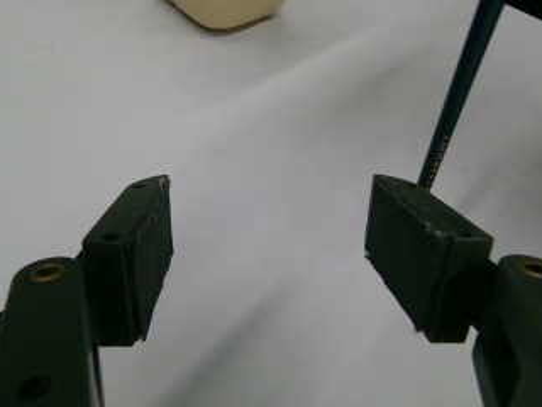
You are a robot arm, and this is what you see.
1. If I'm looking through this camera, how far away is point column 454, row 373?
Somewhere near 157 millimetres.
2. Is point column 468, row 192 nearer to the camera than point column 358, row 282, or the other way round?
Point column 358, row 282 is closest.
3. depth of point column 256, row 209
Its depth is about 184 millimetres.
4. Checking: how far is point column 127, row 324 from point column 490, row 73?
346 millimetres or so.
